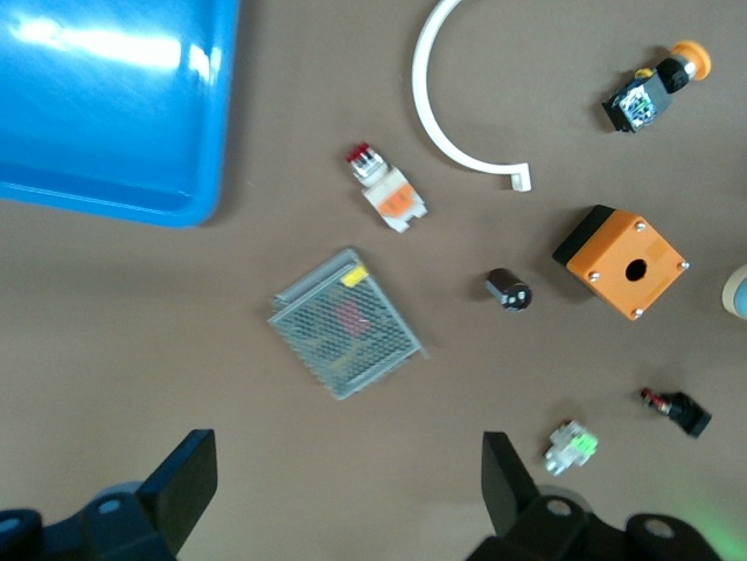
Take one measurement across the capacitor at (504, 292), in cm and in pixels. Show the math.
Real span ≈ 2.9 cm
Opposite edges: (497, 300), (519, 279)
Span in the image = √((519 − 497)² + (300 − 279)²) = 30 px
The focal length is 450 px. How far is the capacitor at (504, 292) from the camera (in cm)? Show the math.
Depth = focal length × real span ÷ span in the image = 450 × 2.9 ÷ 30 = 43.5 cm
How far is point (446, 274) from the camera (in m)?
0.457
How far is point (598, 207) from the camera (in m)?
0.445
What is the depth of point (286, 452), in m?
0.509
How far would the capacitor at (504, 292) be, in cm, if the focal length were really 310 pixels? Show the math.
Depth = focal length × real span ÷ span in the image = 310 × 2.9 ÷ 30 = 30.0 cm
